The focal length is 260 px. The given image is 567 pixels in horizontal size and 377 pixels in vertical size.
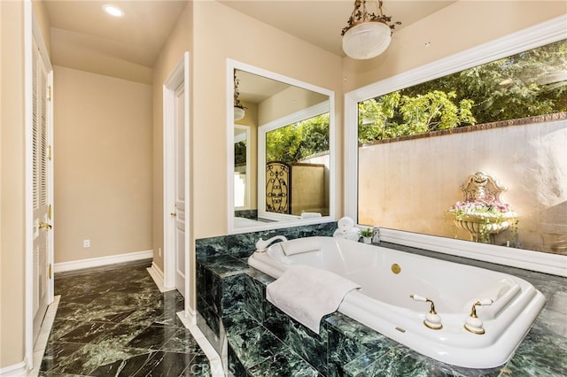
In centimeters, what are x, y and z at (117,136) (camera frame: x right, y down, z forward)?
(-252, -79, 398)

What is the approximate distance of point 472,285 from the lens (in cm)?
174

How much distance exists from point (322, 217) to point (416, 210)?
3.27 ft

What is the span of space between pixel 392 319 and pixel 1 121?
2.40 m

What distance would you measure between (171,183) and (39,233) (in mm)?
1180

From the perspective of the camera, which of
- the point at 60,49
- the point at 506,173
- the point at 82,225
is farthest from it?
the point at 82,225

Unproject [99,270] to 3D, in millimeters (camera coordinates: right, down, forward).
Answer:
(-2521, 1124, 3600)

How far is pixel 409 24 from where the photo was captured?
2.53 m

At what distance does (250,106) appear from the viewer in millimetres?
2492

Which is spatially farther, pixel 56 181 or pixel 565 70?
pixel 56 181

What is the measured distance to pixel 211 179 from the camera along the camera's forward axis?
87.0 inches

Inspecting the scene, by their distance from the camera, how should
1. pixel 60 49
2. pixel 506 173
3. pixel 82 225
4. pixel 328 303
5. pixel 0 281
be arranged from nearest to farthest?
pixel 328 303 < pixel 0 281 < pixel 506 173 < pixel 60 49 < pixel 82 225

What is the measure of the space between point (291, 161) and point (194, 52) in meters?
1.35

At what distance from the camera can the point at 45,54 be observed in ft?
7.74

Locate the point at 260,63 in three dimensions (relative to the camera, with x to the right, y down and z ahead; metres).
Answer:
(-0.22, -1.19, 2.49)

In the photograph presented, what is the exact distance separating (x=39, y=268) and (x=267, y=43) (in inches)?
111

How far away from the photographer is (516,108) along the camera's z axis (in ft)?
6.66

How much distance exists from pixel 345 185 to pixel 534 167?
65.7 inches

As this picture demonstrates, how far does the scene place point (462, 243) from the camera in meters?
2.23

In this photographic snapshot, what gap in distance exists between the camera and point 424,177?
2.60 meters

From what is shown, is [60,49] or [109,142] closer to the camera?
[60,49]

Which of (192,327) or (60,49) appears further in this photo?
(60,49)

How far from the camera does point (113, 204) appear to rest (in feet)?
13.1
